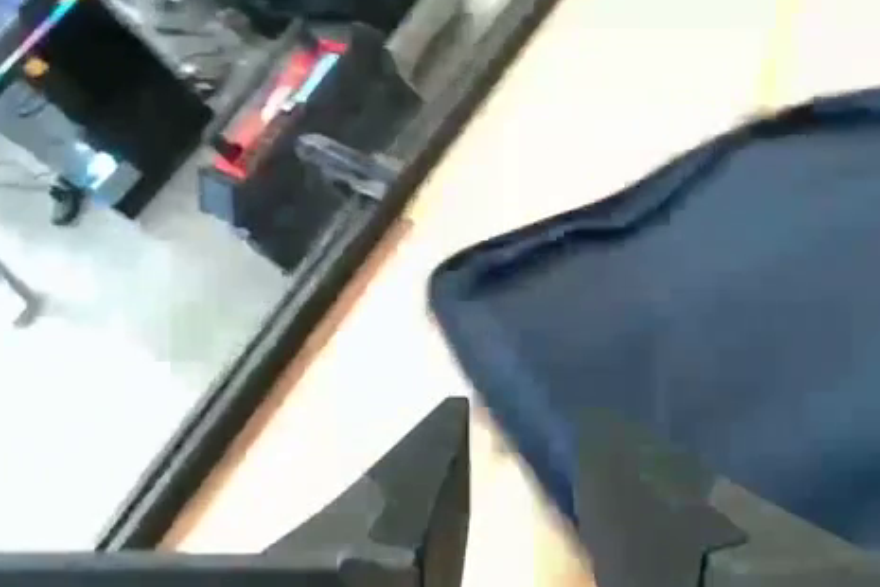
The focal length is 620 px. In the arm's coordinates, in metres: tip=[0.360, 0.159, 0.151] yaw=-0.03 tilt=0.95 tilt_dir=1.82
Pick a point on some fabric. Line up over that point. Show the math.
Fabric: pixel (799, 292)
Where the gripper would land: (626, 554)
Error right in the image: about 0.080 m
Error up in the image: about 0.094 m
Image right, in the arm's axes = (cos(yaw), sin(yaw)) = (cos(-0.03), sin(-0.03)) = (1.000, -0.030)
Image up, in the arm's axes = (-sin(yaw), cos(yaw)) = (0.030, 1.000)
Move = error right * image right + error up * image up = 0.080 * (1.000, -0.030) + 0.094 * (0.030, 1.000) = (0.083, 0.092) m
Goal = tip + move = (0.360, 0.159) + (0.083, 0.092) = (0.443, 0.251) m
Distance to move = sqrt(0.083^2 + 0.092^2) = 0.124 m
Lined up to begin with (within 0.02 m)? 0.124 >= 0.02, so no
